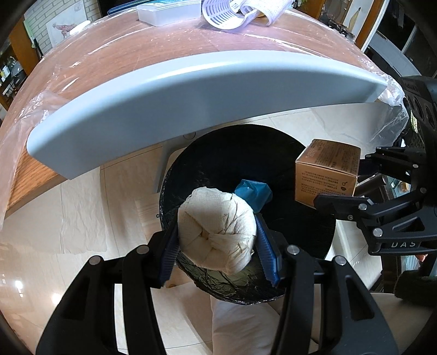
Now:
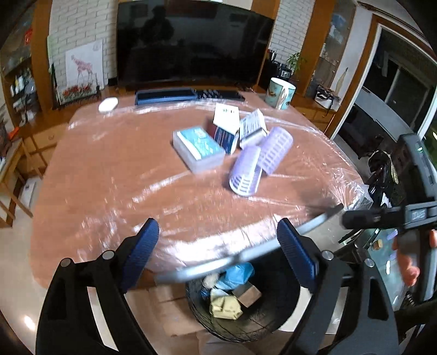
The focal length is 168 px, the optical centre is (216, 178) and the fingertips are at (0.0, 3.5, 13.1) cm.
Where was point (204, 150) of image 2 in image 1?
[171, 1]
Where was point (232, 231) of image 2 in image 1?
[207, 53]
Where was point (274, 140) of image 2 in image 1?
out of view
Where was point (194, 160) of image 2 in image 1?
[154, 9]
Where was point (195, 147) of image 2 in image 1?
[160, 3]
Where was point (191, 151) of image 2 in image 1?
[154, 6]
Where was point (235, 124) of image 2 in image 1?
out of view
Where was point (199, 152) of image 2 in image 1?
[164, 3]
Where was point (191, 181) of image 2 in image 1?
[150, 31]
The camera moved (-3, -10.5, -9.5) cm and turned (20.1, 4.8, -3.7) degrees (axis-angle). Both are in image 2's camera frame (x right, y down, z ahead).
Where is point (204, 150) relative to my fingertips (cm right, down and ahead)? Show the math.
Match in image 1: (171, 1)
Lens distortion: too large to triangulate
Depth ≈ 24.3 cm
Right of the camera = (x - centre x) × depth / focal length = (204 - 216) × 24.3 / 168 = -1.7 cm
Down from the camera = (y - centre y) × depth / focal length = (150 - 178) × 24.3 / 168 = -4.0 cm
Offset = (right, down, depth) - fingertips = (-1.7, -4.0, 24.3) - (0.0, 3.5, 13.1) = (-1.7, -7.5, 11.2) cm
Would closing now pinch that exact spot? no
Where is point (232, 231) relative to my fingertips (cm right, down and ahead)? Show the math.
Match in image 1: (207, 53)
Lens distortion: too large to triangulate
Depth ≈ 19.6 cm
Right of the camera ≈ 1.9 cm
Down from the camera ≈ 6.4 cm
Offset = (right, down, depth) - fingertips = (1.9, 6.4, 19.6) - (0.0, 3.5, 13.1) = (1.9, 2.9, 6.5) cm
Would closing now pinch that exact spot? no
